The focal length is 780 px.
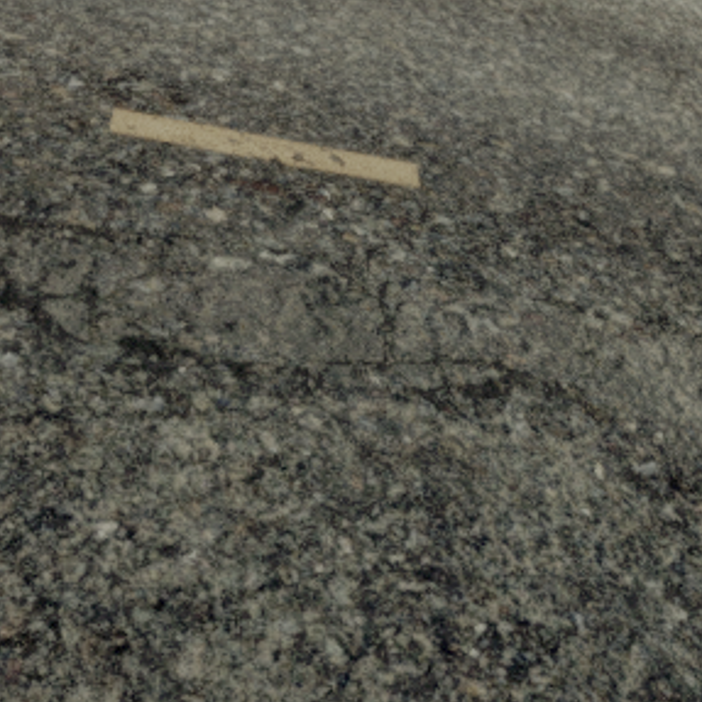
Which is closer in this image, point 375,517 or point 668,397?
point 375,517

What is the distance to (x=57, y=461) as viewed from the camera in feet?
8.25

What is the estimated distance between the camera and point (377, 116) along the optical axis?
14.0 feet

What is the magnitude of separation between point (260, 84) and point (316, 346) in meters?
1.68

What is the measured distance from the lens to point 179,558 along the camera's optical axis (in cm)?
247

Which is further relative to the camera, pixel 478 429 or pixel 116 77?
pixel 116 77

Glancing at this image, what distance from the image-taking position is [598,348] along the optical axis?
12.1 feet

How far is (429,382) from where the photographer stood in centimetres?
325

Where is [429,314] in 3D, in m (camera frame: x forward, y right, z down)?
(3.48, 0.31, -0.14)

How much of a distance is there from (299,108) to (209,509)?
91.1 inches

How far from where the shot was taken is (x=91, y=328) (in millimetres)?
2867

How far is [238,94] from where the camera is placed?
4014 millimetres

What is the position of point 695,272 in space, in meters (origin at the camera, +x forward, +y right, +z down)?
(4.24, 1.65, -0.36)

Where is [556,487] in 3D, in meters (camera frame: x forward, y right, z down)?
(3.14, 0.76, 0.54)

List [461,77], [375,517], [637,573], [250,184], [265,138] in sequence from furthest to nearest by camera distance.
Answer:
[461,77]
[265,138]
[250,184]
[637,573]
[375,517]

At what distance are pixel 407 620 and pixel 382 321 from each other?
127 centimetres

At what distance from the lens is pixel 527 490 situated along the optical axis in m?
3.09

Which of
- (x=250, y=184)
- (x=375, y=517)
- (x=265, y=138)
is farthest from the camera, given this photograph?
(x=265, y=138)

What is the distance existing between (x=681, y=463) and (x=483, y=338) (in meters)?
0.93

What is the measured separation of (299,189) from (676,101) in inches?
110

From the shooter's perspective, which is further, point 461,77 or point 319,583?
point 461,77

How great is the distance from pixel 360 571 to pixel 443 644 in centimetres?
36

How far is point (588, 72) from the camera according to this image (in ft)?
17.1
